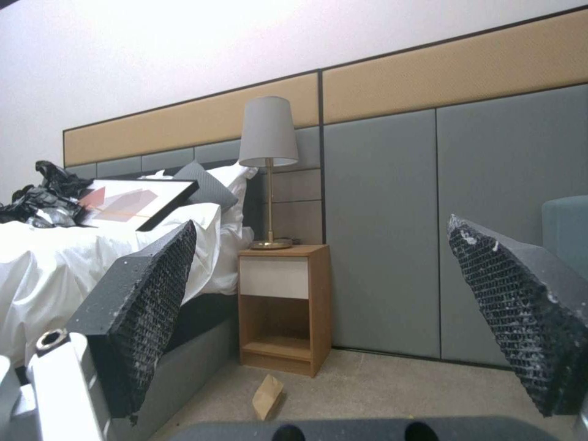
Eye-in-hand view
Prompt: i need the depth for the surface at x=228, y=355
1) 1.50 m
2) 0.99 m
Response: 1)

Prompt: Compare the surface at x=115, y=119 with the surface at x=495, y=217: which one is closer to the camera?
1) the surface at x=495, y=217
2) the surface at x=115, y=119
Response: 1)

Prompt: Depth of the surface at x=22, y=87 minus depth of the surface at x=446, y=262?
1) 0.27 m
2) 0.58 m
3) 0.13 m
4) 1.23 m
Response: 4)

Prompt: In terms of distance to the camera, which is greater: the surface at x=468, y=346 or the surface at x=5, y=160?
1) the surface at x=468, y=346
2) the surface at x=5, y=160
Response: 2)

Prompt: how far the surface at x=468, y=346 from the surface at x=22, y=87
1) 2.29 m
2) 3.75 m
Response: 2)

